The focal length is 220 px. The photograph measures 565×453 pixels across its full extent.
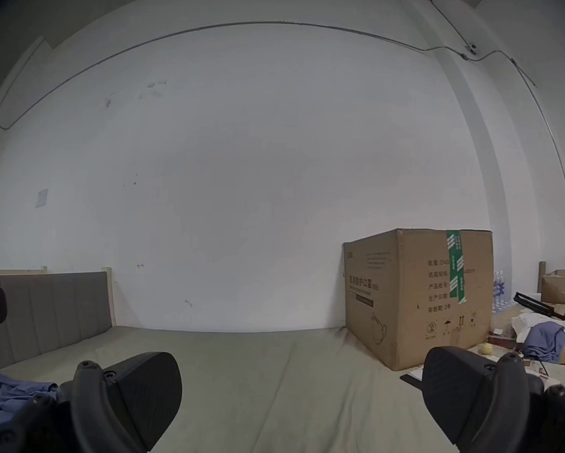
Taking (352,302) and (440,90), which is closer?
(352,302)

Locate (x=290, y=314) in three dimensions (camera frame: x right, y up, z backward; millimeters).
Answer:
(43, -502, -1166)

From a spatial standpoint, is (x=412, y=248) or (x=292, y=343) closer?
(x=412, y=248)

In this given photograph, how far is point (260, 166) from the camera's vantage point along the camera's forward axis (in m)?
1.30

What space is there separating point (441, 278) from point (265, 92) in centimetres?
157.0

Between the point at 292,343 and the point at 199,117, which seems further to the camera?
the point at 199,117

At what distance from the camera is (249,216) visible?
4.113ft

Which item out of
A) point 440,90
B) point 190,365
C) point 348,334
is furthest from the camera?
point 440,90

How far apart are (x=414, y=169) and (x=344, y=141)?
1.809ft

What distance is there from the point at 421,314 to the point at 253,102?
5.175 ft

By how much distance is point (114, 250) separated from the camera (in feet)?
3.86

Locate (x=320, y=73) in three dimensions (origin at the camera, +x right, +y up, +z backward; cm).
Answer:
(27.2, 123.1, -145.7)

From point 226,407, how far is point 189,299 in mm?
828

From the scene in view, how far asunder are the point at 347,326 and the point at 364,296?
13.12 inches

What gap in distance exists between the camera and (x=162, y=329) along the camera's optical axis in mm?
1111

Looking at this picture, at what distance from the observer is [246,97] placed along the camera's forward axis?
4.579 ft

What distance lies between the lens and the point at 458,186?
52.42 inches

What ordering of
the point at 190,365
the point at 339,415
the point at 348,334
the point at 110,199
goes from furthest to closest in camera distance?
the point at 110,199, the point at 348,334, the point at 190,365, the point at 339,415

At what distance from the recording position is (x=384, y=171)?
1.32 meters

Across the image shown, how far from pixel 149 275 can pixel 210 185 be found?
2.206 ft

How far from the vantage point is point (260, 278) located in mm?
1195

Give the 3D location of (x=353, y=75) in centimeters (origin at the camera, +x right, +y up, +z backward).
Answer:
(55.6, 126.7, -146.6)

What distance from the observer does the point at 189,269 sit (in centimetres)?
118.7
